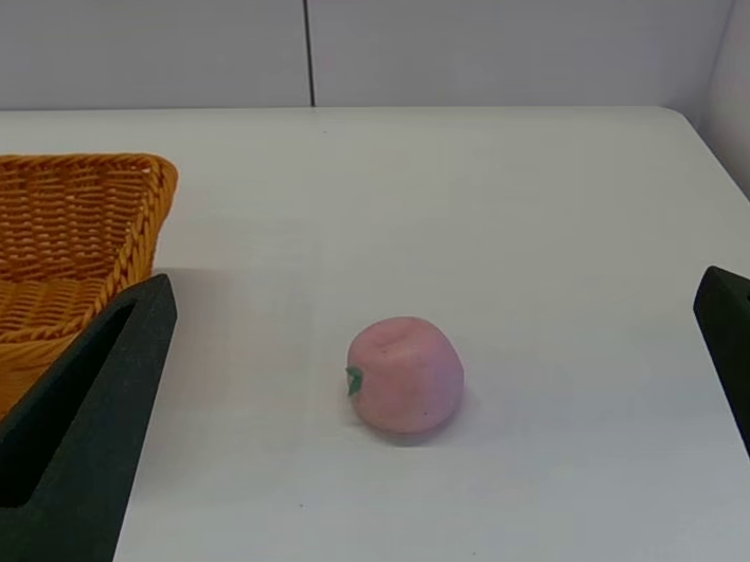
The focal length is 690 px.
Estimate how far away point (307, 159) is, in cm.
60.2
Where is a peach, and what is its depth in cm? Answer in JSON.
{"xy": [405, 368], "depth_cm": 32.6}
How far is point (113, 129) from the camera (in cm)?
66.2
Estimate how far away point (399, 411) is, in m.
0.335
